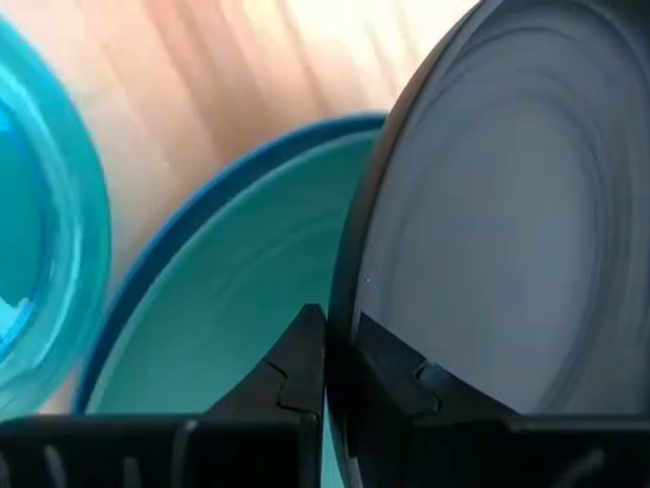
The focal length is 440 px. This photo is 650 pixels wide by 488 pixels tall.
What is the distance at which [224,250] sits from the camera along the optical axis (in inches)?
6.57

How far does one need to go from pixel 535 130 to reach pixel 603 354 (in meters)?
0.101

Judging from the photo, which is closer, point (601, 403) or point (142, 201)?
point (142, 201)

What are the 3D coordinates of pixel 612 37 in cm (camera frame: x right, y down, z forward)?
(9.5, -6.9, 15.1)

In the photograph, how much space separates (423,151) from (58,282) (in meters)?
0.123

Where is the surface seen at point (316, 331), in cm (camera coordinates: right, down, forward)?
(-0.2, 1.8, 8.8)

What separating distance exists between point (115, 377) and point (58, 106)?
93mm

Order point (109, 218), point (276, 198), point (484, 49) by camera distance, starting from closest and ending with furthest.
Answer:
point (484, 49) → point (109, 218) → point (276, 198)

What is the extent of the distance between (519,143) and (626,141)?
0.060 metres

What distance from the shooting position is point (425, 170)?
0.122m

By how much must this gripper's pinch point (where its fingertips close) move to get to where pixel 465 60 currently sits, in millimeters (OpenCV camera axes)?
(33, -67, 8)

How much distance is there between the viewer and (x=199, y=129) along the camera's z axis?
0.161 meters

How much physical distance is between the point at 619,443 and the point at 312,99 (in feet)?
0.561

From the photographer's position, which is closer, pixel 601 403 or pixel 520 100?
pixel 520 100

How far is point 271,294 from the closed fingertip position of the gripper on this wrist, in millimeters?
77

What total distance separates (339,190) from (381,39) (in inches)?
2.88

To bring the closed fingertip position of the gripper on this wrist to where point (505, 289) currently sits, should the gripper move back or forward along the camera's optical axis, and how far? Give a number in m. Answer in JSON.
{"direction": "forward", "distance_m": 0.043}

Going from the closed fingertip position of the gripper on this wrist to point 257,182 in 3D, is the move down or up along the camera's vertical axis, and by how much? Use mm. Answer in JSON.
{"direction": "up", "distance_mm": 43}

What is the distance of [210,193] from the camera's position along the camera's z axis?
158mm

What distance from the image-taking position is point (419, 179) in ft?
0.399

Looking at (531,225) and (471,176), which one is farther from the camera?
(531,225)

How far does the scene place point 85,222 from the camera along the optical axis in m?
0.142

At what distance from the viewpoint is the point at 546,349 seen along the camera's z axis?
0.555 feet

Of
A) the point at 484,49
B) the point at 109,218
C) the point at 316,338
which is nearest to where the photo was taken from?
the point at 316,338

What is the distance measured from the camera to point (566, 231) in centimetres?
16.6

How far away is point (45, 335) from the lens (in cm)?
13.9

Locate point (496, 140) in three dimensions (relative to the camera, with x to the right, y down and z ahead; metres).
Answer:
(0.052, -0.032, 0.137)
